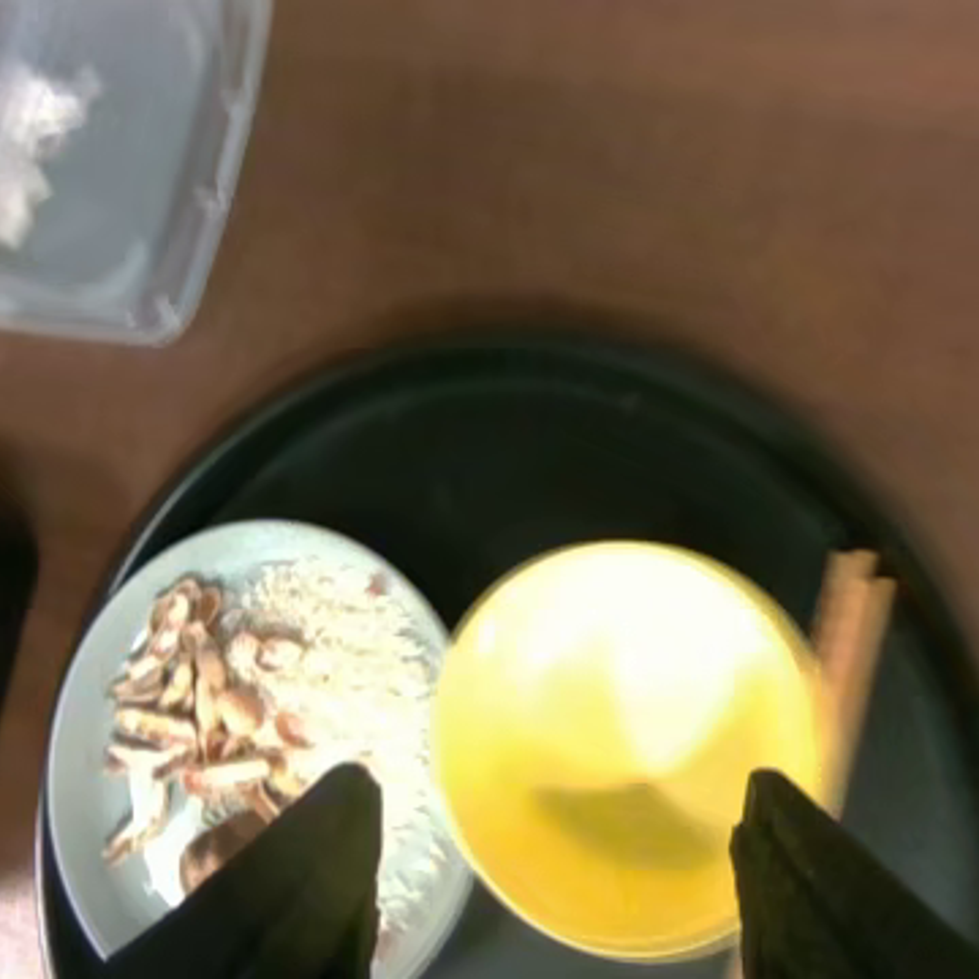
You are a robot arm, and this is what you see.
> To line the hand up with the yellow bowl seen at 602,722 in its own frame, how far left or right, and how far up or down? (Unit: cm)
1.6cm right, 13.3cm down
